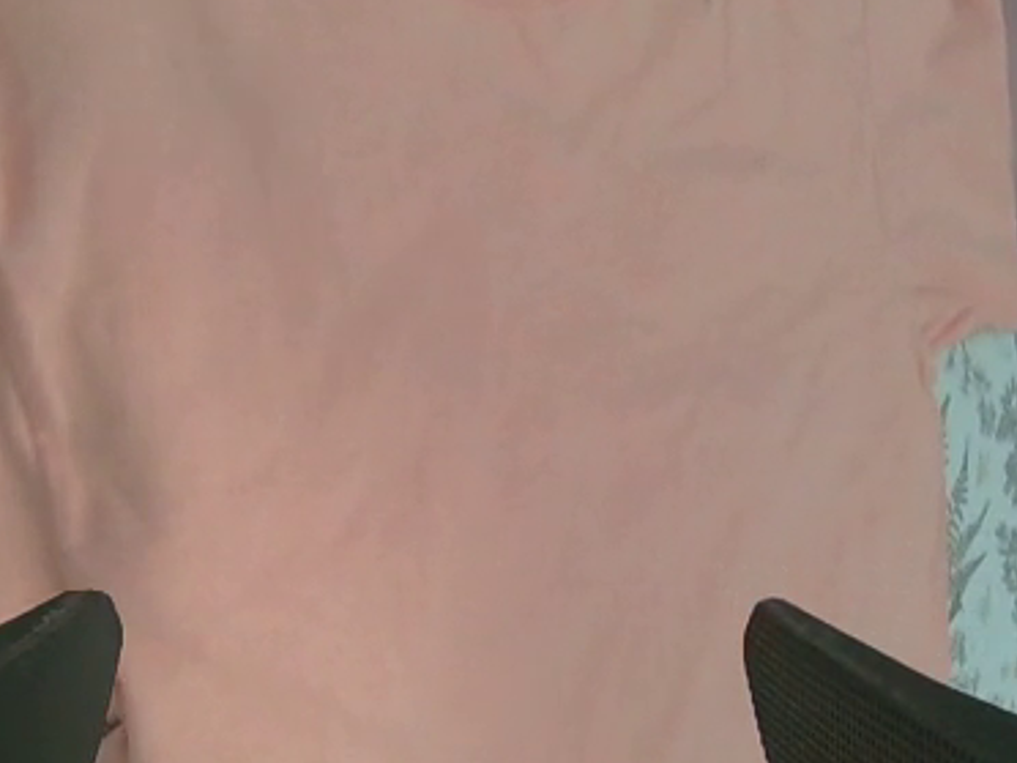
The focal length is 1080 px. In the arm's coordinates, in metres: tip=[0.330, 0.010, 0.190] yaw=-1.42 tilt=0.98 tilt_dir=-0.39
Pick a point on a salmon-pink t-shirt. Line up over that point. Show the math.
Salmon-pink t-shirt: at (408, 255)
Where the gripper would land: (40, 512)
Offset right in the picture ≈ 0.117 m
Offset up in the picture ≈ 0.076 m
Picture right, in the arm's axes = (cos(yaw), sin(yaw)) = (cos(-1.42), sin(-1.42)) = (0.150, -0.989)
Picture up, in the arm's axes = (-sin(yaw), cos(yaw)) = (0.989, 0.150)
Move = offset right × picture right + offset up × picture up = 0.117 × (0.150, -0.989) + 0.076 × (0.989, 0.150) = (0.093, -0.104) m
Target = tip + move = (0.330, 0.010) + (0.093, -0.104) = (0.423, -0.094) m
Length of the move = √(0.093² + (-0.104)²) = 0.140 m
Lined up before moving (within 0.02 m)? 0.140 ≥ 0.02, so no
